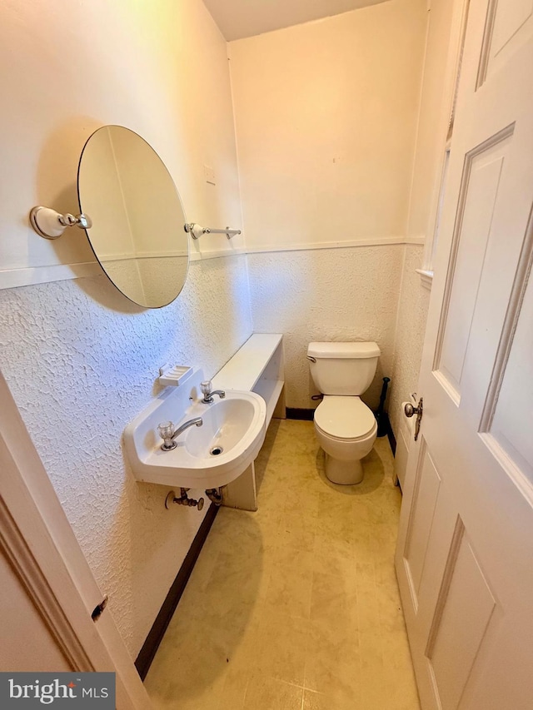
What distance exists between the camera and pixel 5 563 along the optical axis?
0.39 metres

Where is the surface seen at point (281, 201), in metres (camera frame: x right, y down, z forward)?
(0.09, -1.00, 1.81)

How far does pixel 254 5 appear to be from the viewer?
1.34 metres

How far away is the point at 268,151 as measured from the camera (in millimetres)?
1726

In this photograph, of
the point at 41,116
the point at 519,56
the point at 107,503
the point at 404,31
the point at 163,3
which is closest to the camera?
the point at 519,56

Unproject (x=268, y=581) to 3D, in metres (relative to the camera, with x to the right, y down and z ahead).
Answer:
(0.01, 1.02, 1.26)

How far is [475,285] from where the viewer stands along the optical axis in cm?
59

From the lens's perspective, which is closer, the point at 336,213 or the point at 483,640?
the point at 483,640

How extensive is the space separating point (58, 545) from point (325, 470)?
160 cm

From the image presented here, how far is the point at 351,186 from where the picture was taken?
5.57 ft

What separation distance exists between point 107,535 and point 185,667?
0.65 metres

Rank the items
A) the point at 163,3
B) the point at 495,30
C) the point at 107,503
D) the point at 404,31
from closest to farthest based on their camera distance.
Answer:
the point at 495,30
the point at 107,503
the point at 163,3
the point at 404,31

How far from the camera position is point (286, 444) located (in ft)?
6.81

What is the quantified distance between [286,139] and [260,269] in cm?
77

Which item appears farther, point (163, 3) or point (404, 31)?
point (404, 31)

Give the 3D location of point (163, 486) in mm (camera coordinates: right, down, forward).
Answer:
(-400, 511, 1086)

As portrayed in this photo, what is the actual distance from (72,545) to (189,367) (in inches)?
27.4

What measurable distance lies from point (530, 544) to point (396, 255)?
66.2 inches

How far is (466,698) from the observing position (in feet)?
2.01

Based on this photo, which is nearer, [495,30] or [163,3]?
[495,30]

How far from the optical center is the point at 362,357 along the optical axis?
1839 millimetres

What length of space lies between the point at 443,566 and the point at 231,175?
6.67 ft

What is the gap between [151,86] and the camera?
0.99 m
